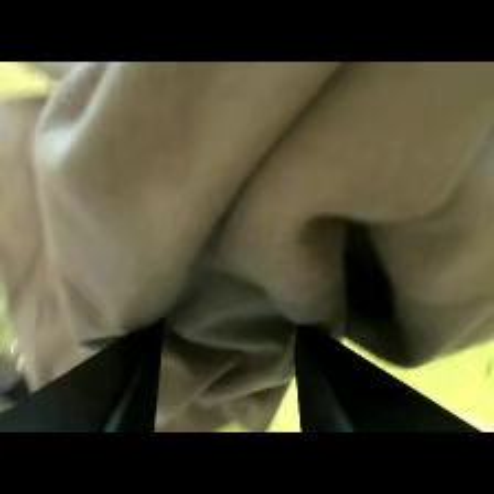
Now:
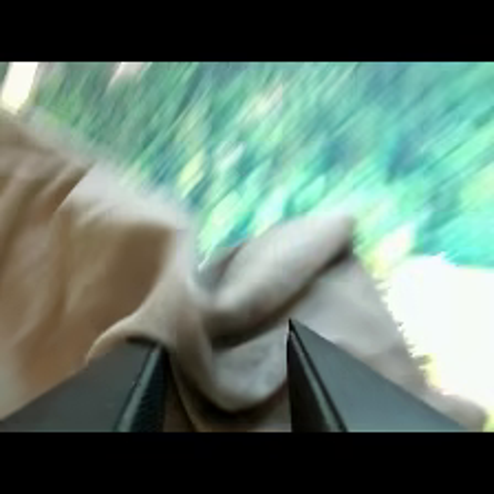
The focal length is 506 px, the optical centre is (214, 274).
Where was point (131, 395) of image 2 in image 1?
on the gripper
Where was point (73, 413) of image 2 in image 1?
on the gripper
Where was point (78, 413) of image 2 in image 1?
on the gripper
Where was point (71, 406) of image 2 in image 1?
on the gripper
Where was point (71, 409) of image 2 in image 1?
on the gripper
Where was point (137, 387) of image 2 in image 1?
on the gripper
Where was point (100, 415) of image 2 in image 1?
on the gripper
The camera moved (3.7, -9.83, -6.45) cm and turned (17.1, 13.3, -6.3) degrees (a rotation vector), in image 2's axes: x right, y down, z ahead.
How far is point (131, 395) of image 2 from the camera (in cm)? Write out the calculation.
Match in image 1: it moves with the camera, so can't triangulate
Estimated depth: about 11.5 cm
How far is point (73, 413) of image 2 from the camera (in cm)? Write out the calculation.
Match in image 1: it moves with the camera, so can't triangulate
Estimated depth: about 10.3 cm
